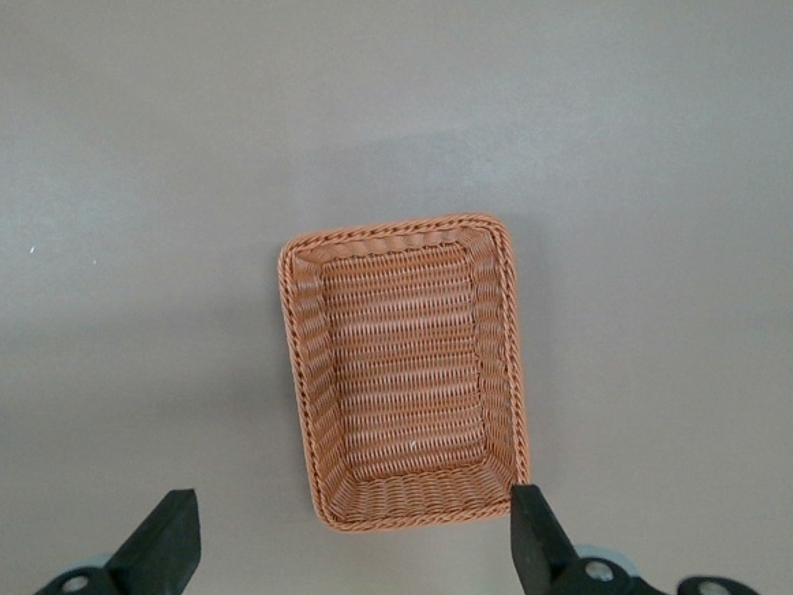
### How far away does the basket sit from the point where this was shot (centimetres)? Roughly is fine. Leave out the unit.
59

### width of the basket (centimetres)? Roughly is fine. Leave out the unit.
23

